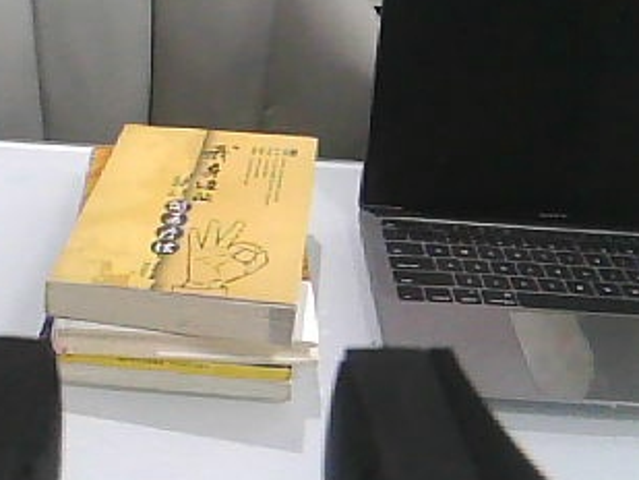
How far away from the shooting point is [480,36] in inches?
29.28

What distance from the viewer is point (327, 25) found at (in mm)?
1046

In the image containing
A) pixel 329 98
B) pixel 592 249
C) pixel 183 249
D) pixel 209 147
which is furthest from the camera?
pixel 329 98

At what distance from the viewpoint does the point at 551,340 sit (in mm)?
673

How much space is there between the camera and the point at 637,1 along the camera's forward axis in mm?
746

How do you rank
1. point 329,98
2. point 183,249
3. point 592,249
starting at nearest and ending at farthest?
point 183,249, point 592,249, point 329,98

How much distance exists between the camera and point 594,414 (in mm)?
631

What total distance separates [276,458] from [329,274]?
0.187 metres

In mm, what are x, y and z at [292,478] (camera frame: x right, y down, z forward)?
(-15, 127, 555)

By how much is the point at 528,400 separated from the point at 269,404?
15.2 centimetres

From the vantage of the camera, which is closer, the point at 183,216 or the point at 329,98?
the point at 183,216

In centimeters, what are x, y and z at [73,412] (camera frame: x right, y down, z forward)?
(-14.0, 9.9, 57.4)

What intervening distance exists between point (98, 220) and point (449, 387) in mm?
546

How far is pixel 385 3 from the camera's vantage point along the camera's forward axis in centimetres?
72.9

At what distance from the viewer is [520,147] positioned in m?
0.782

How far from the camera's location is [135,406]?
1.921ft

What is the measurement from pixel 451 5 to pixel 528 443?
311 millimetres

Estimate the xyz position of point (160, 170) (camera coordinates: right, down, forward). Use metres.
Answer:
(-0.109, -0.047, 0.690)

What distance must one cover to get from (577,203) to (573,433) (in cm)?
23.9

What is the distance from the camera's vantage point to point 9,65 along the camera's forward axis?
1.007 m

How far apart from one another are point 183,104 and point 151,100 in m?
0.037

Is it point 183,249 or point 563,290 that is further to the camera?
point 563,290

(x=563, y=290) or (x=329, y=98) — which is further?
(x=329, y=98)
